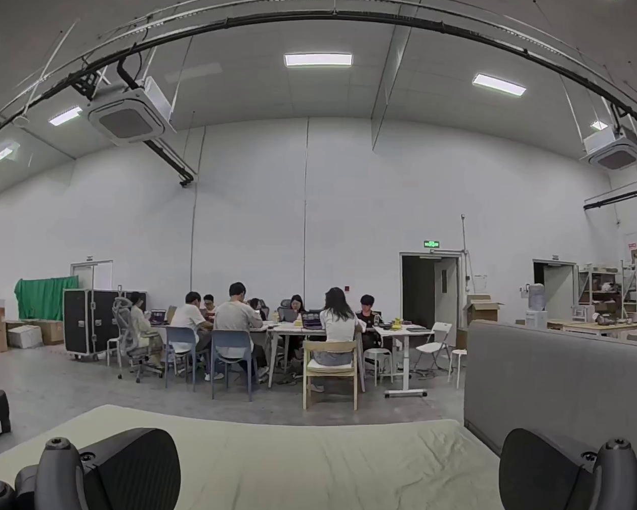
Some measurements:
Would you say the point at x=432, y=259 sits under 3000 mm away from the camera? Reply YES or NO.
NO.
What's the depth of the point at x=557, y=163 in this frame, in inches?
Approximately 258.5 in.
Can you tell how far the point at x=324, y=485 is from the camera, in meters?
The camera is 0.731 m from the point at x=324, y=485.
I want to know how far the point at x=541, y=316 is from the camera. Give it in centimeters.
The point at x=541, y=316 sits about 357.7 cm away.
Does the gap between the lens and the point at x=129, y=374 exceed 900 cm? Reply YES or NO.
NO.
